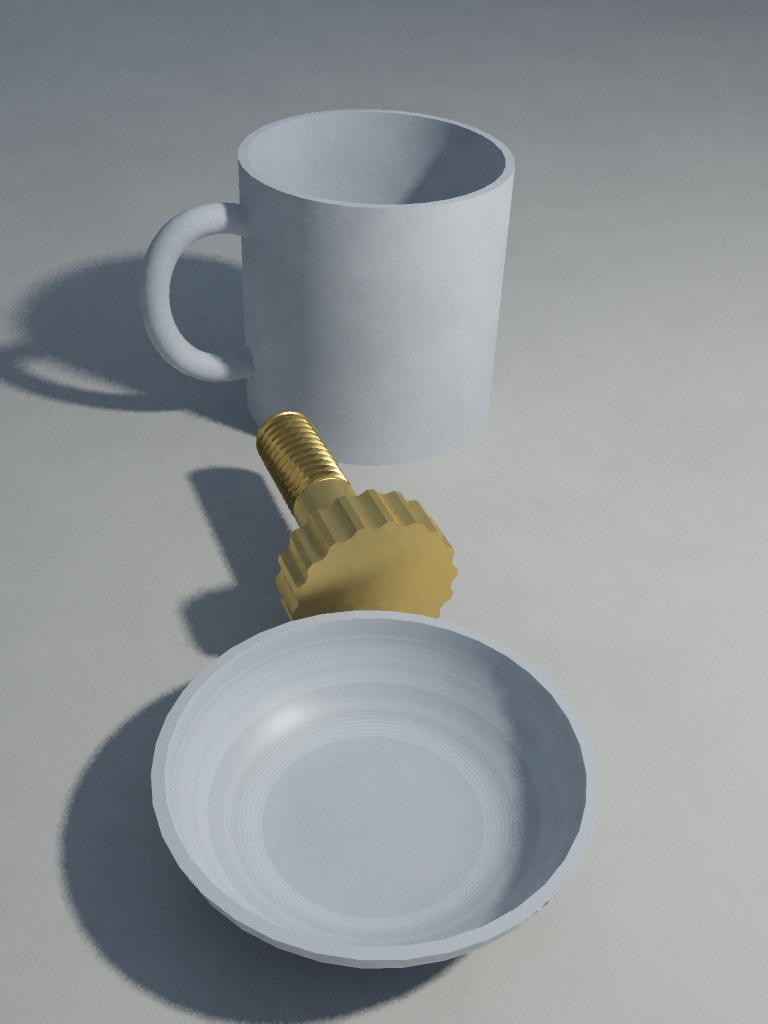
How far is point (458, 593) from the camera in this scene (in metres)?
0.35

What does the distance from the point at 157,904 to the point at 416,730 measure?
0.254ft

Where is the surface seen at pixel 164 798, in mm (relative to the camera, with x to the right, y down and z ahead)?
(-48, 63, 254)

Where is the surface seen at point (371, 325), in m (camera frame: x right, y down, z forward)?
(-0.004, -0.060, 0.373)

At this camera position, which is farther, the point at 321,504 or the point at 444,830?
the point at 321,504

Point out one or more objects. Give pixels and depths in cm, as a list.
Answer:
- bolt [349, 535]: 30.1 cm

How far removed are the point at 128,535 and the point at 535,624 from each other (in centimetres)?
13.1

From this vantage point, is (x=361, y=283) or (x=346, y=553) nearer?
(x=346, y=553)

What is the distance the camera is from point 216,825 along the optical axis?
26.9 centimetres

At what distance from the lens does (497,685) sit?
11.69 inches

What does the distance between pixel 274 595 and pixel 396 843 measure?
9.9 centimetres

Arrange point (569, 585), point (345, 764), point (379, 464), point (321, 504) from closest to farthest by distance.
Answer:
1. point (345, 764)
2. point (321, 504)
3. point (569, 585)
4. point (379, 464)

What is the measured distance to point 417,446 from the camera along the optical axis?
0.41 meters

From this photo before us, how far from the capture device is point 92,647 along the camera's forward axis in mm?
328

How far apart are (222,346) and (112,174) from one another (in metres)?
0.20

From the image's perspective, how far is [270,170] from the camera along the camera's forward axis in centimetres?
41.1

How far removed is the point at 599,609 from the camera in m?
0.35

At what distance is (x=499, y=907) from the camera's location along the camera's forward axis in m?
0.25
